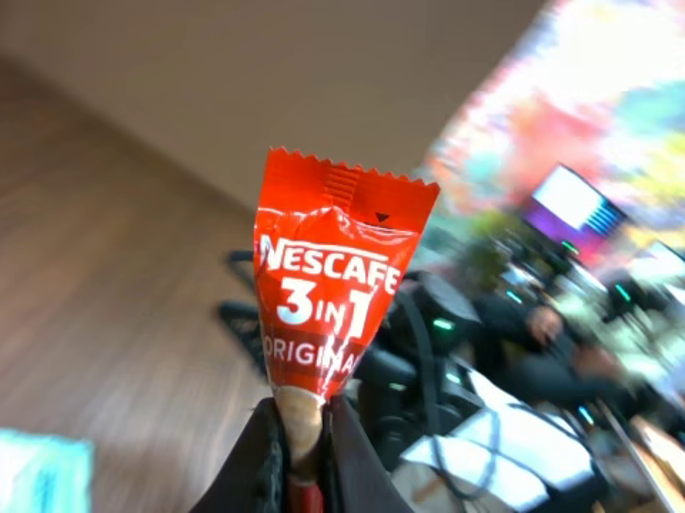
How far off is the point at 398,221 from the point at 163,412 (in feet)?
1.534

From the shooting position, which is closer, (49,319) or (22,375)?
(22,375)

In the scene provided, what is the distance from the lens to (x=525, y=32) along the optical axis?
2.562 feet

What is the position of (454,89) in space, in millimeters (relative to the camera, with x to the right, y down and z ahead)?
(191, -287, 808)

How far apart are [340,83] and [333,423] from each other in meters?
0.791

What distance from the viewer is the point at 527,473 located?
1.678 ft

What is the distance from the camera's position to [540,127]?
2676 millimetres

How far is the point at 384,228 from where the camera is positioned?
0.318 feet

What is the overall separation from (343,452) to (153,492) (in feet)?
1.415

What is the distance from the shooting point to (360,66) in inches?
31.00

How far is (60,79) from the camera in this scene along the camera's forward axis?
0.796 meters

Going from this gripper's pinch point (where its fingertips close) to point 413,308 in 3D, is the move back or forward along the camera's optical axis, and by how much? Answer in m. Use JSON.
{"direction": "forward", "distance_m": 0.323}

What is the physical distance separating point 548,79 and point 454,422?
2569 mm

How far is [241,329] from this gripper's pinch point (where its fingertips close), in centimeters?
28.8

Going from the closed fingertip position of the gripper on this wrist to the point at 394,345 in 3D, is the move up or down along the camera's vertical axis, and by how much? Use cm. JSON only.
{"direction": "down", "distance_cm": 4.8}

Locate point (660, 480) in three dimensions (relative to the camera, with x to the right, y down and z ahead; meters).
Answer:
(0.688, 0.489, 1.047)

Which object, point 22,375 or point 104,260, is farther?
point 104,260

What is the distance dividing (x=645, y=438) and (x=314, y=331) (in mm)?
1332

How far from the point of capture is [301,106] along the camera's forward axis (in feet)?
2.682

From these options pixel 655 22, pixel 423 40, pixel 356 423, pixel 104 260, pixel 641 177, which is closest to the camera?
pixel 356 423

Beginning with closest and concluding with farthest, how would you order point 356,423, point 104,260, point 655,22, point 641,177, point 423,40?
point 356,423, point 104,260, point 423,40, point 655,22, point 641,177

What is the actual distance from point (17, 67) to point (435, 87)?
28.65 inches

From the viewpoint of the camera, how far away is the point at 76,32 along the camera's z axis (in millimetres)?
765

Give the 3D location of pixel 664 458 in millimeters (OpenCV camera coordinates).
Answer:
(730, 460, 1097)

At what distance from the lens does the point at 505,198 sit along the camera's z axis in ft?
9.396

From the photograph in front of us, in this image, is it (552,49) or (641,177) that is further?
(641,177)

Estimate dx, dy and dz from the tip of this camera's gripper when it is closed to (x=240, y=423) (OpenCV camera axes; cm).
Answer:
(-11.3, 16.5, 44.5)
